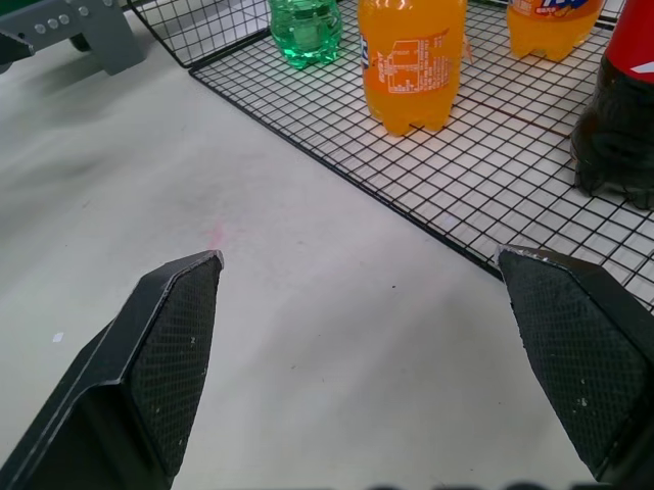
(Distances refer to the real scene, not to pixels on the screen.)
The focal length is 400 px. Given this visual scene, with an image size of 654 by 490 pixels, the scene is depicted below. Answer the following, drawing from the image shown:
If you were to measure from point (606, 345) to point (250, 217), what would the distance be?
195 mm

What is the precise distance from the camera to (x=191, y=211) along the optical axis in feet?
0.813

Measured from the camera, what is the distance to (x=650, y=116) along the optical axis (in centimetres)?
17.0

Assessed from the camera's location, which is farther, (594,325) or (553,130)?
(553,130)

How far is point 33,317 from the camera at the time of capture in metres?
0.211

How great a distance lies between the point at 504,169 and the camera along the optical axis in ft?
0.746

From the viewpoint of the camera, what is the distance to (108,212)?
0.259 m

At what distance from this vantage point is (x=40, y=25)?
0.338 m

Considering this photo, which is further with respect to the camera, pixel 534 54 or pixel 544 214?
pixel 534 54

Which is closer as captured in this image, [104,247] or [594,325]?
[594,325]

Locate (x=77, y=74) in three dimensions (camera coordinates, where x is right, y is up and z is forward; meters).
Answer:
(-0.249, 0.174, 0.408)

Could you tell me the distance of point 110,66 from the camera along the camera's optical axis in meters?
0.389

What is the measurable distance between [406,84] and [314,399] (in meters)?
0.183

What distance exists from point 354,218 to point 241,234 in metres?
0.064

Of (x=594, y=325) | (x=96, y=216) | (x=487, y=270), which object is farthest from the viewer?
(x=96, y=216)

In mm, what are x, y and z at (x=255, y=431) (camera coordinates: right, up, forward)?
(-25, -72, 154)

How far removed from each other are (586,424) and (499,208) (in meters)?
0.157

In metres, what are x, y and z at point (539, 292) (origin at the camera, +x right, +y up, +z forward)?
(0.046, -0.010, 0.084)

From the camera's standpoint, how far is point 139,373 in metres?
0.061

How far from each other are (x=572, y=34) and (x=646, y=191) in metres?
0.158

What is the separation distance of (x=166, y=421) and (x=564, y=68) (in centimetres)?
33.5

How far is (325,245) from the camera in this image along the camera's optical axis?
0.698 ft

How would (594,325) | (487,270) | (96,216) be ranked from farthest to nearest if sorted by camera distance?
(96,216), (487,270), (594,325)
